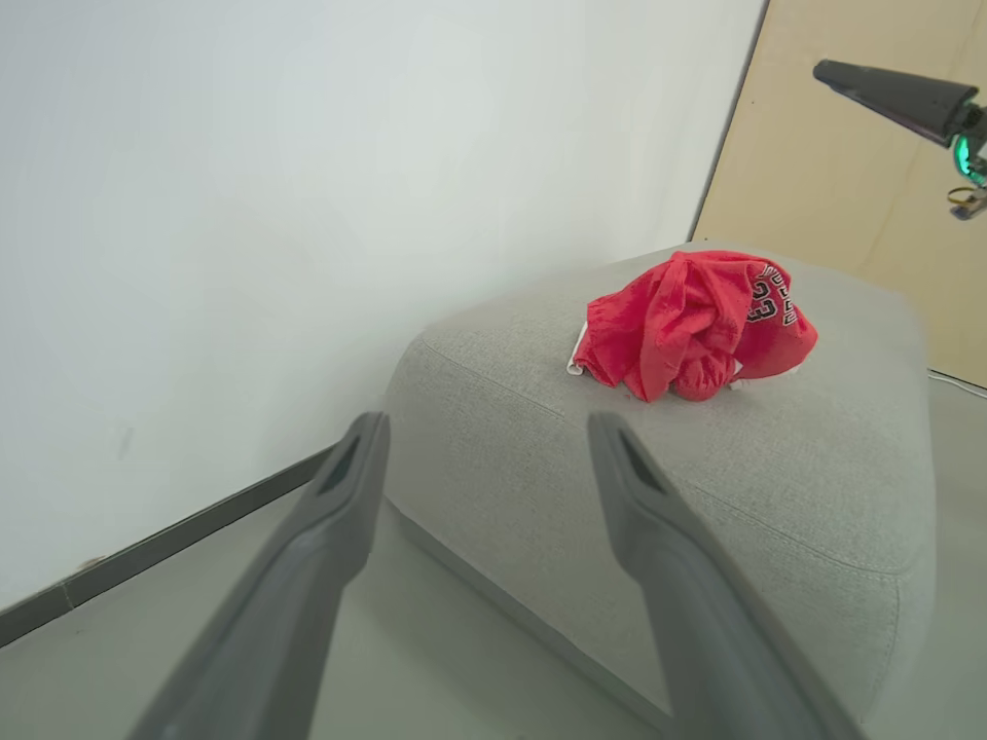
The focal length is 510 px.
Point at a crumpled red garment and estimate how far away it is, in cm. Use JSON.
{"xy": [680, 329], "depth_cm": 40.9}
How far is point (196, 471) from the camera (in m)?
0.642
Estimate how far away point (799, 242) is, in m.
1.696
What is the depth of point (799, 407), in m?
0.477
